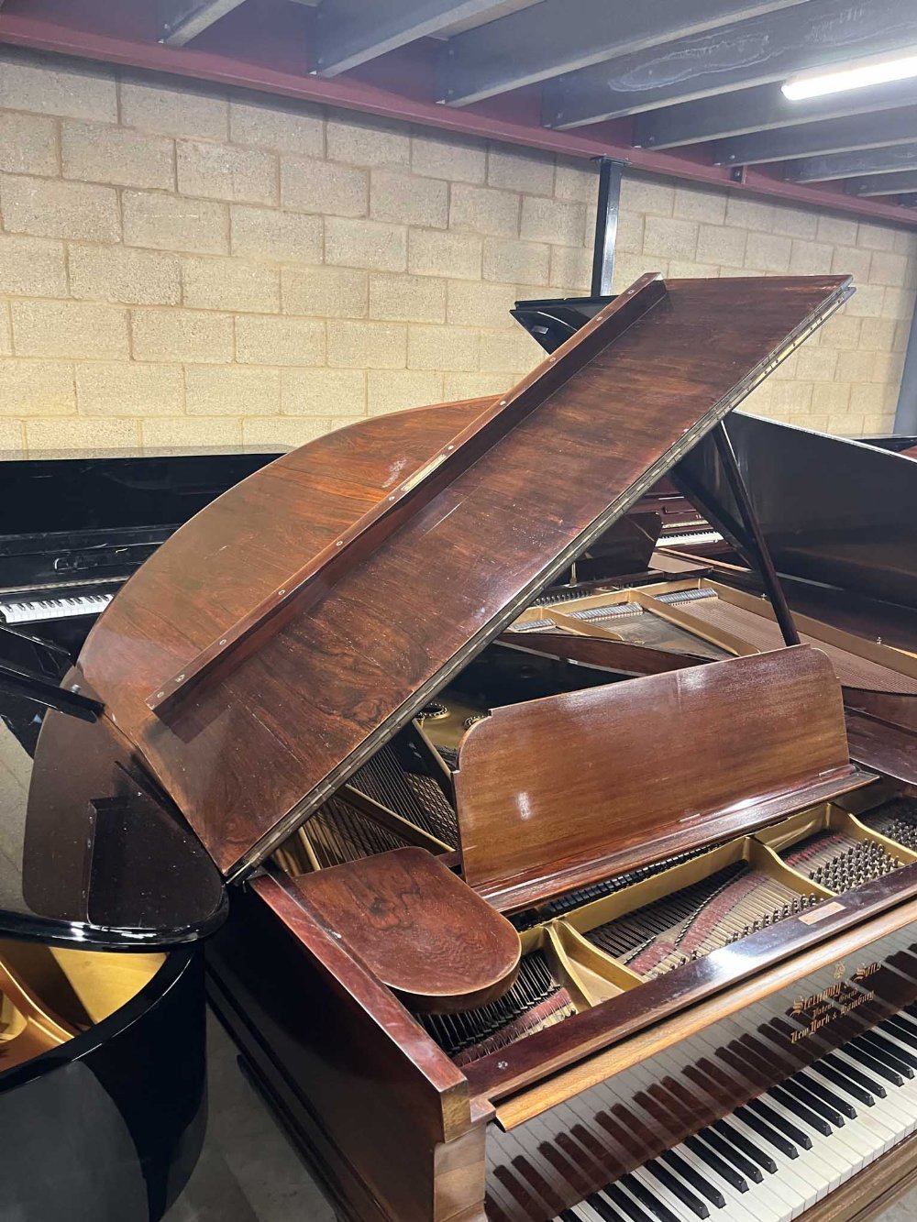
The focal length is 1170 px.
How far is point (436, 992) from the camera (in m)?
1.417
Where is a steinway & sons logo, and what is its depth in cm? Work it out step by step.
Position in the image: (832, 1001)
Edge pixels: (790, 1037), (880, 964)
Size in the image = sqrt((880 - 790)^2 + (1037 - 964)^2) = 116 px
True size ≈ 16.0 cm
Depth = focal length * true size / size in the image = 1170 * 16.0 / 116 = 161.4 cm
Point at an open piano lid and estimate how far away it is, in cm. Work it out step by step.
Position in the image: (410, 556)
Edge pixels: (141, 752), (844, 281)
Size in the image = sqrt((844 - 141)^2 + (752 - 281)^2) = 846 px
True size ≈ 131.2 cm
Depth = focal length * true size / size in the image = 1170 * 131.2 / 846 = 181.4 cm
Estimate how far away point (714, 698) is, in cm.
192.0
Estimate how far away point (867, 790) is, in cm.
204.1
